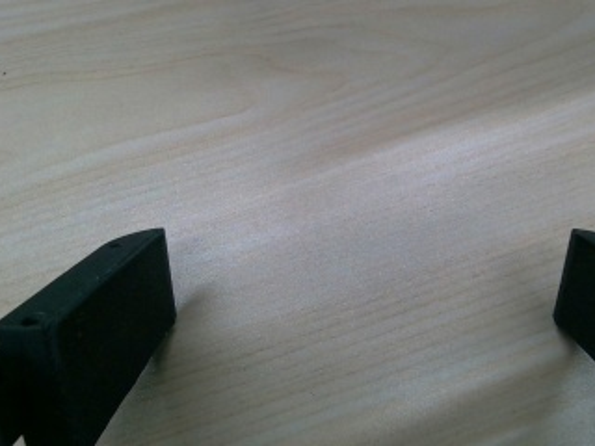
Straight-line distance, the surface at (145,84) to the surface at (582,309)? No need to be exact.
Answer:
18cm
Distance between the surface at (296,372) and the surface at (0,199) please
No need to be exact.
Answer:
13cm
Tell me the distance from the viewpoint to the surface at (296,372). No need to be exact.
Answer:
12cm
How far away does the surface at (190,171) sit from the point where this was shot? No need to be exact.
Answer:
15cm
In terms of depth, which comes first from the camera: the surface at (300,346) or the surface at (145,84)?
Answer:
The surface at (300,346)
The surface at (582,309) — depth? No need to be exact.
Answer:
8cm
How far does the surface at (0,199) lie from the point of view of this shot? No need to be exact.
Answer:
15cm
